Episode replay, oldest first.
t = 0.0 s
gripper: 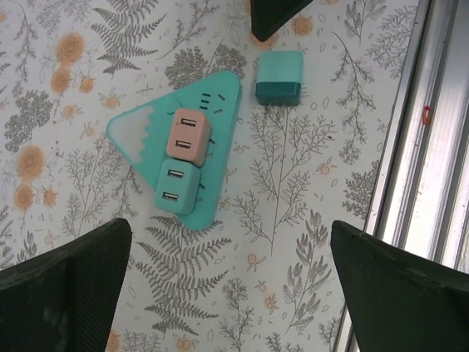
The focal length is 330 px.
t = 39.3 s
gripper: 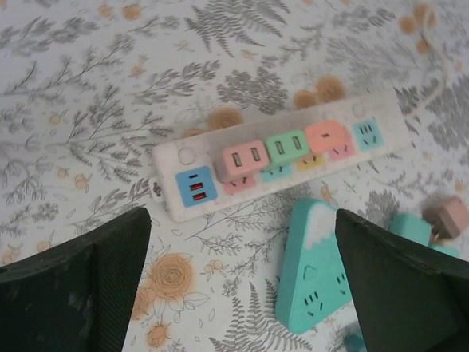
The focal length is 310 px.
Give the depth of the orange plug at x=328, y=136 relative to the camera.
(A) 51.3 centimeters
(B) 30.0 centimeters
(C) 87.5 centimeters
B
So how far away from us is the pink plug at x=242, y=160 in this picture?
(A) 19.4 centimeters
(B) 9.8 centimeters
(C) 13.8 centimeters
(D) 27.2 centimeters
D
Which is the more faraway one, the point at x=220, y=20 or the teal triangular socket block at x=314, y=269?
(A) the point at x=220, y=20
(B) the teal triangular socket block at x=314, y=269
A
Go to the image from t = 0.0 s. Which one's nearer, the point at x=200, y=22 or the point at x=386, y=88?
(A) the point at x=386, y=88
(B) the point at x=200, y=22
A
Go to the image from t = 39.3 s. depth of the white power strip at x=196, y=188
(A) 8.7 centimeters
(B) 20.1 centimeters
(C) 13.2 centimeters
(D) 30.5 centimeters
D
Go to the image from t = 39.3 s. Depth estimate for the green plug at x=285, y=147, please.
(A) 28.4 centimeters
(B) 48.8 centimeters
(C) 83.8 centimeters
A
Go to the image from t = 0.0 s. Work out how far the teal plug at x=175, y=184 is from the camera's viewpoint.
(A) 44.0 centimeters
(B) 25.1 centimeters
B
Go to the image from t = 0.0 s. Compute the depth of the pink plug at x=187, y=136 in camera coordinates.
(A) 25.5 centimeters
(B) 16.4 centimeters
A
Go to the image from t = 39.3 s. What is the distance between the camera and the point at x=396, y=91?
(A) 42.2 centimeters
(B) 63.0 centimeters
A
